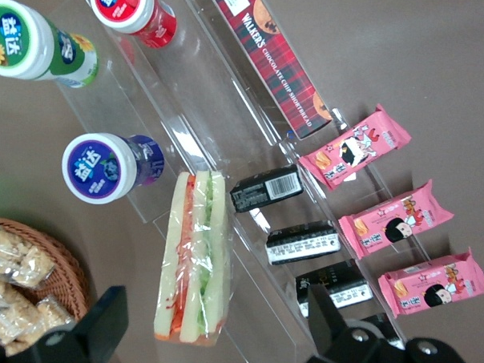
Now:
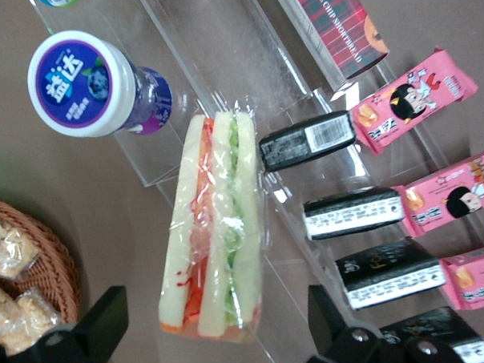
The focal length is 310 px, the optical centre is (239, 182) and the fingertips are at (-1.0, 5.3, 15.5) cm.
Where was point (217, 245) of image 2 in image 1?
[193, 280]
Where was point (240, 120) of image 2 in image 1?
[215, 179]
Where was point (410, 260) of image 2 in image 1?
[346, 280]
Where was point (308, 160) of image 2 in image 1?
[269, 204]
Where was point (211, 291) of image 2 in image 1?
[188, 311]
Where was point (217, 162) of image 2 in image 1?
[196, 214]
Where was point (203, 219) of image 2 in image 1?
[184, 260]
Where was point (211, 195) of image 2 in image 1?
[190, 241]
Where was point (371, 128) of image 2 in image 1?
[325, 170]
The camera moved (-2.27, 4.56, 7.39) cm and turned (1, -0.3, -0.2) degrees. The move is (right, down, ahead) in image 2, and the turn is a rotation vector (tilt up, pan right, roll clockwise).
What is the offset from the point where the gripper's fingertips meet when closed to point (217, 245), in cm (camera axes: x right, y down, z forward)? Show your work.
Match in image 1: (193, 280)
Lens distortion: small
Without the rotation = (193, 280) rotated by (-1, 0.3, 0.2) degrees = (194, 286)
Disparity in y = 286 - 245 = 41 px
Pixels from centre = 286 - 182 = 104 px
Depth = (focal length * move down - pixels from centre * move ahead) / disparity = (310 * 4.56 - 104 * 7.39) / 41 = (1413.6 - 768.56) / 41 = 645.04 / 41 = 15.7 cm
Right of the camera = (x - centre x) * depth / focal length = (217 - 239) * 15.7 / 310 = -1.1 cm
Down from the camera = (y - centre y) * depth / focal length = (245 - 182) * 15.7 / 310 = 3.2 cm
From the fingertips = (right, down, depth) - fingertips = (-1.1, 3.2, 15.7) - (-1.0, 5.3, 15.5) = (-0.1, -2.1, 0.2) cm
Between the fingers? no
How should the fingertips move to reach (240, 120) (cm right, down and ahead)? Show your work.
Match in image 1: (215, 179)
Lens distortion: small
Without the rotation = (215, 179) rotated by (-1, 0.3, 0.2) degrees = (217, 184)
Disparity in y = 184 - 120 = 64 px
Pixels from centre = 184 - 182 = 2 px
Depth = (focal length * move down - pixels from centre * move ahead) / disparity = (310 * 4.56 - 2 * 7.39) / 64 = (1413.6 - 14.78) / 64 = 1398.82 / 64 = 21.9 cm
Right of the camera = (x - centre x) * depth / focal length = (240 - 239) * 21.9 / 310 = 0.1 cm
Down from the camera = (y - centre y) * depth / focal length = (120 - 182) * 21.9 / 310 = -4.4 cm
From the fingertips = (right, down, depth) - fingertips = (0.1, -4.4, 21.9) - (-1.0, 5.3, 15.5) = (1.1, -9.7, 6.4) cm
Between the fingers? no
